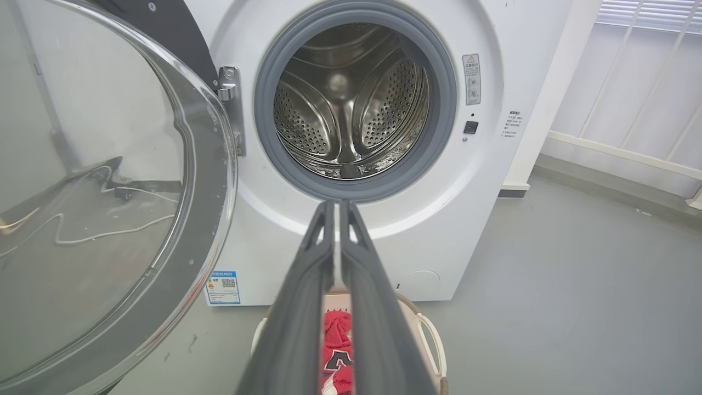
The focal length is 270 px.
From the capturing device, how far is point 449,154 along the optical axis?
0.505m

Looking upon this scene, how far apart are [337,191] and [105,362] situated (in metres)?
0.383

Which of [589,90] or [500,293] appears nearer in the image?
[500,293]

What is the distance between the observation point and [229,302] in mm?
615

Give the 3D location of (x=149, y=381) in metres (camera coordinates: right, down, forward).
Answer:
(-0.382, 0.368, 0.498)

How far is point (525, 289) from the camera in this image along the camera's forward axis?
797 mm

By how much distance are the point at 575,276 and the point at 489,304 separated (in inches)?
14.55

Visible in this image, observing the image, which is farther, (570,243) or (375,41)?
(570,243)

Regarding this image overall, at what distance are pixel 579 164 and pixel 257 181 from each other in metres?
1.972

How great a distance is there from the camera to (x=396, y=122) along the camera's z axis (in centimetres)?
85.9

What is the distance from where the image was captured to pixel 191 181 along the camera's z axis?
329 millimetres

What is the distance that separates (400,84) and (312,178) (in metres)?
0.469

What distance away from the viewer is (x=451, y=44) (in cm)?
41.0

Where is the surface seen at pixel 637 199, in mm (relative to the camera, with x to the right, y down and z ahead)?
(1541, 48, 1370)

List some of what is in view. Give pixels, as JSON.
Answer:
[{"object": "washing machine door", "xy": [109, 164]}]

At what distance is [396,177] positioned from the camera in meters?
0.524

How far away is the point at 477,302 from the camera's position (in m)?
0.742

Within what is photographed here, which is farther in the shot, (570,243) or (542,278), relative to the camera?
(570,243)
